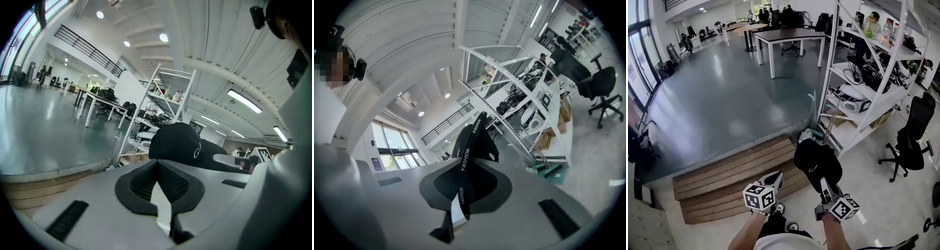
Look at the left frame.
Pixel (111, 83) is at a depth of 5.72 m.
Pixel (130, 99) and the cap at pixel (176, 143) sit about 5.47 m from each other.
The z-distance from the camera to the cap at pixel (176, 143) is 0.17 m.
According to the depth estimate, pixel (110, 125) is 2.24 m from the camera.
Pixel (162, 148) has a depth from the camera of 0.18 m.
